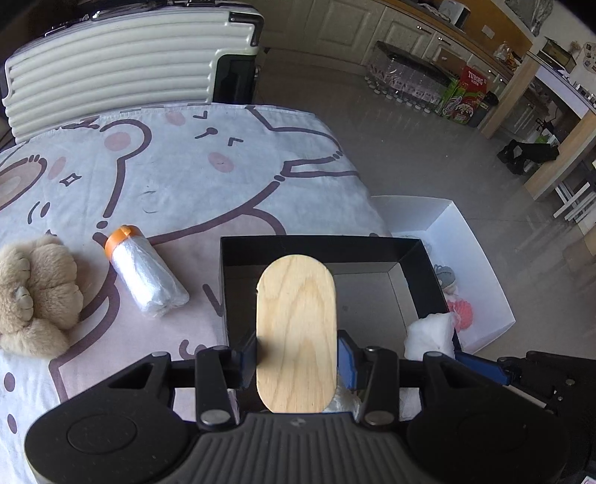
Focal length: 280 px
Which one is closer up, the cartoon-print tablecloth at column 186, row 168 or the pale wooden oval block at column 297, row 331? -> The pale wooden oval block.
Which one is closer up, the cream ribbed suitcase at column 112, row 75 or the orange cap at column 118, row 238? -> The orange cap.
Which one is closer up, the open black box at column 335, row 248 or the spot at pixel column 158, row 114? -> The open black box at column 335, row 248.
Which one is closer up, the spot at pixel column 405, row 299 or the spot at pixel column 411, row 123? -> The spot at pixel column 405, row 299.
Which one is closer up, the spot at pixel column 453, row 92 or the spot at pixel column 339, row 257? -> The spot at pixel column 339, row 257.
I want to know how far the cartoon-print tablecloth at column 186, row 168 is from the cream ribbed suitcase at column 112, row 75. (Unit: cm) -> 24.0 centimeters.
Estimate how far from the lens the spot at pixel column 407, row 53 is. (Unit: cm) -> 99.9 centimeters.
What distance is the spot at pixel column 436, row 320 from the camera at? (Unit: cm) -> 17.6 centimeters.
